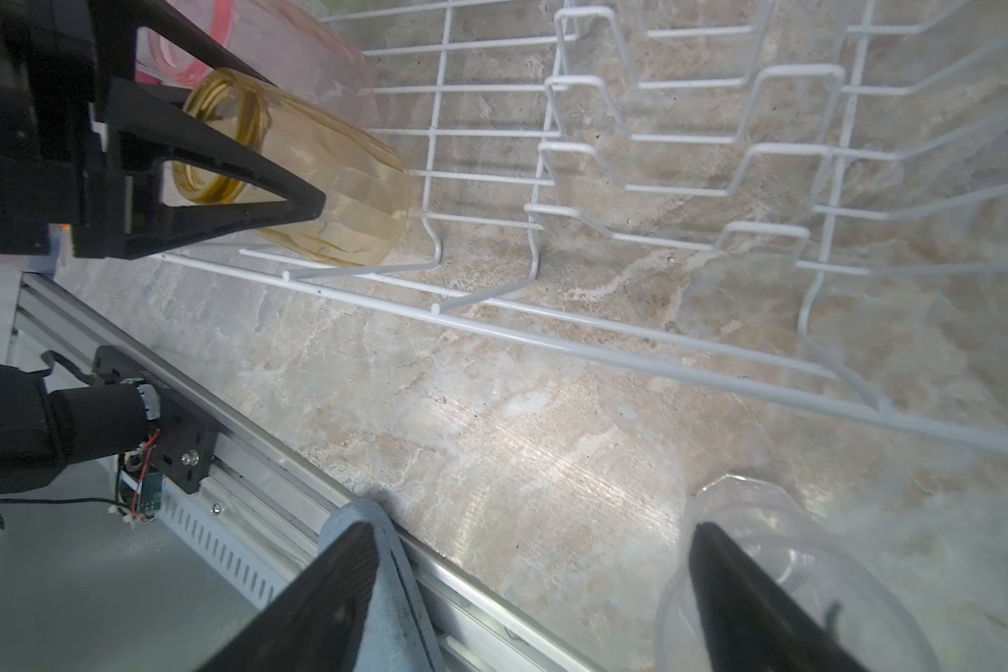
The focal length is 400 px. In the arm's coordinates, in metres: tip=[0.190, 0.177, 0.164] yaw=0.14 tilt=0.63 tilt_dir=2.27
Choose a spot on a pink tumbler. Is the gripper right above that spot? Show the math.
Pink tumbler: at (246, 17)
Going straight down, the gripper lands at: (620, 420)
Error right in the image ~ -0.171 m
Error up in the image ~ 0.203 m
Image right, in the arm's axes = (cos(yaw), sin(yaw)) = (cos(0.14), sin(0.14)) = (0.990, 0.140)
Image up, in the arm's axes = (-sin(yaw), cos(yaw)) = (-0.140, 0.990)
Move = error right * image right + error up * image up = -0.171 * (0.990, 0.140) + 0.203 * (-0.140, 0.990) = (-0.198, 0.177) m
New position = tip + move = (0.190, 0.177) + (-0.198, 0.177) = (-0.008, 0.354) m
Length of the move = sqrt((-0.198)**2 + 0.177**2) = 0.266 m
Lined up (within 0.02 m)? 0.266 >= 0.02, so no
